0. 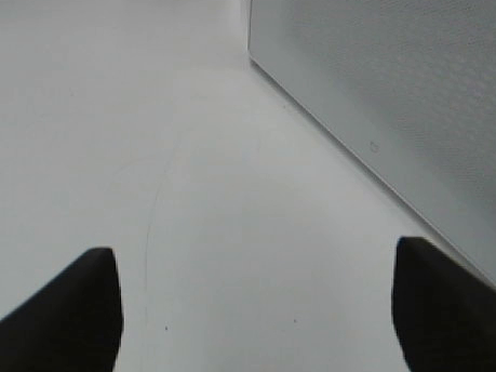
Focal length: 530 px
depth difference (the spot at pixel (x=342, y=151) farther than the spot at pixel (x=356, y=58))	7cm
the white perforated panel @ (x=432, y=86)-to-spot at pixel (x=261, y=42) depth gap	16cm
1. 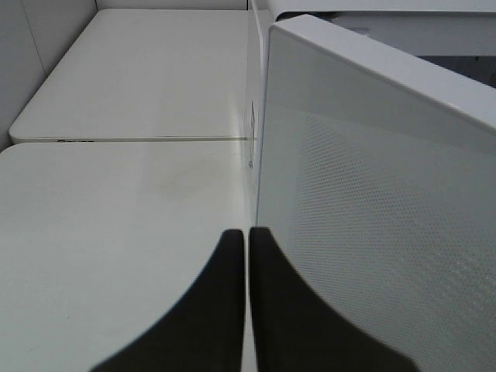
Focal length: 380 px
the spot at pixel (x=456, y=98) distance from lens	16cm
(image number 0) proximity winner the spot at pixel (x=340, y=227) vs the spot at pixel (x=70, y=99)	The spot at pixel (x=340, y=227)
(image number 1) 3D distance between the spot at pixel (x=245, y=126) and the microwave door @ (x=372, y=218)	39cm
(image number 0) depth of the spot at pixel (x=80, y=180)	45cm
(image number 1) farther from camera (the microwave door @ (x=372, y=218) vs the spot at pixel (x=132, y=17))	The spot at pixel (x=132, y=17)
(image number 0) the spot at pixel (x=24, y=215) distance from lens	42cm
